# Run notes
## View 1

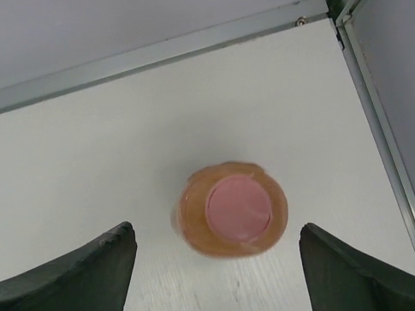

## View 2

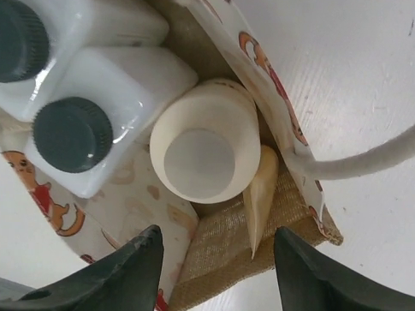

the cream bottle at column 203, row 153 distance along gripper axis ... 0.049 m.
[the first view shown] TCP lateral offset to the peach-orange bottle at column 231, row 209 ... 0.006 m to the right.
